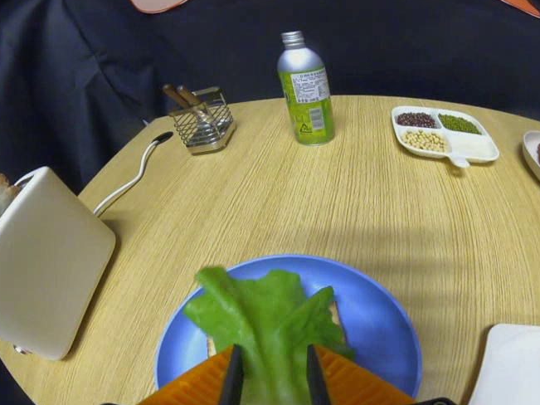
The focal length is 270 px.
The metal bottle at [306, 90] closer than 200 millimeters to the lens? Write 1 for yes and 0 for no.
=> 0
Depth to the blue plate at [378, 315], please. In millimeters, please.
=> I'd estimate 181 millimeters.
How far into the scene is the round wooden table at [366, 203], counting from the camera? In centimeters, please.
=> It's 30.2 centimeters away.
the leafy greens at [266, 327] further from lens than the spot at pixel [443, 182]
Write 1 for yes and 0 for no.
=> 0
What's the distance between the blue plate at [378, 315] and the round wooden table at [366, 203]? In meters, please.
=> About 0.158 meters, straight-line.
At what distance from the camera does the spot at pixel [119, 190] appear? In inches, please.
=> Roughly 18.5 inches.
